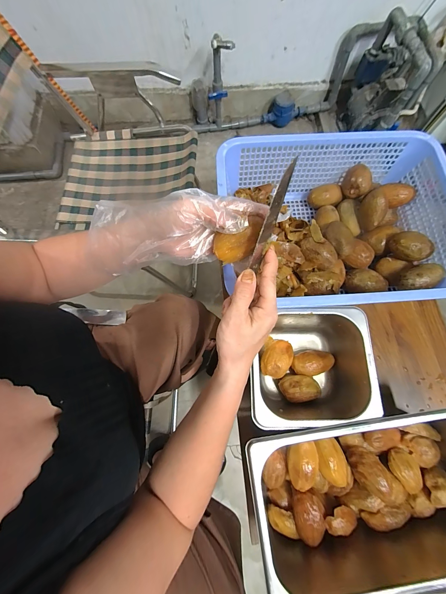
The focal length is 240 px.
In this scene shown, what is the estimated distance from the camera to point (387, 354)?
1.415ft

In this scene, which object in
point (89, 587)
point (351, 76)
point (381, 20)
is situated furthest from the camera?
point (351, 76)

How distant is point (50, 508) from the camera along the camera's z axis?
6.58 inches

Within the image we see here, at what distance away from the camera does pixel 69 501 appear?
178 millimetres

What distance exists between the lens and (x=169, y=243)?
0.275 metres

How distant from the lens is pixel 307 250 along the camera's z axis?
40.5cm

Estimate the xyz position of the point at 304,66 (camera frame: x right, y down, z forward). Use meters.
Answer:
(0.346, -0.982, 1.029)

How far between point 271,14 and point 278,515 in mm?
1417

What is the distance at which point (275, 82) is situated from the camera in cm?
106.7

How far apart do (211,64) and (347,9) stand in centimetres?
51.7

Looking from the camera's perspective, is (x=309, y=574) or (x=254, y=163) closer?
(x=309, y=574)

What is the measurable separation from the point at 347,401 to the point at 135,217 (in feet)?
1.239

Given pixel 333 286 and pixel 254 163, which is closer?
pixel 333 286

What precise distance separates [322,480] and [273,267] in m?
0.313

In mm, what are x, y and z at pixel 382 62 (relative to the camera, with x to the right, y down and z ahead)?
(607, -894, 920)

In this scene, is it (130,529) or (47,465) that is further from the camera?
(130,529)

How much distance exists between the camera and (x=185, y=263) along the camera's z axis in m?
0.306

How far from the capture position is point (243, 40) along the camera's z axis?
0.923 m

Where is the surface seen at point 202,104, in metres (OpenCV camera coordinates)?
(-0.090, -0.864, 1.083)

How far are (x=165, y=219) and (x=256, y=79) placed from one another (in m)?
1.199

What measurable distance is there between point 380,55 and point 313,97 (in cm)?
30.0

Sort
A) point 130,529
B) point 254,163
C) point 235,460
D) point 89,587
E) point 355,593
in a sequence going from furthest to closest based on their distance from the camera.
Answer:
point 235,460 > point 254,163 > point 355,593 > point 130,529 > point 89,587

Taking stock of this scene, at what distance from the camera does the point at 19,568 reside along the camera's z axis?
0.140m
